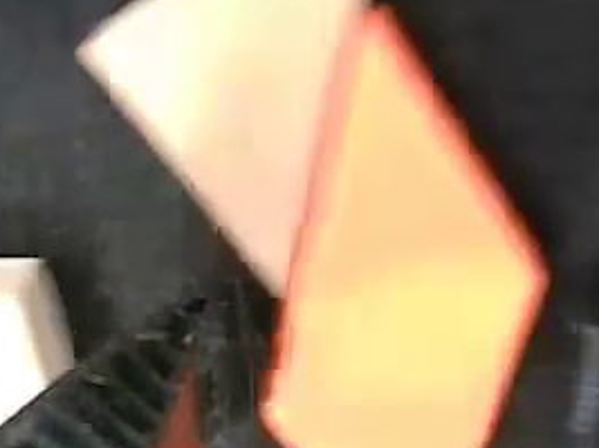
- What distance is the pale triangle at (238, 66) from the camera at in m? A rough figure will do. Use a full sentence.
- Seen from the camera, the pale triangle at (238, 66) lies at a depth of 0.10 metres.
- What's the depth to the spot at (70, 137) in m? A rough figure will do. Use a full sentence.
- From the viewpoint of this photo, the spot at (70, 137) is 0.11 metres away.
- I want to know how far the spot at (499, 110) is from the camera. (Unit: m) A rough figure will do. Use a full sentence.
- The z-distance from the camera to the spot at (499, 110) is 0.11 metres.
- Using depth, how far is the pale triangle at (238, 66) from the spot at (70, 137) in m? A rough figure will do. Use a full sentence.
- distance from the pale triangle at (238, 66) to the spot at (70, 137) is roughly 0.02 metres
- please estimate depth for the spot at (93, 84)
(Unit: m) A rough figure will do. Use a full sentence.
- From the lens, the spot at (93, 84) is about 0.11 metres away.
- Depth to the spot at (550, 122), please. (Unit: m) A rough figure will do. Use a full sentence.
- In camera coordinates, the spot at (550, 122) has a depth of 0.11 metres.
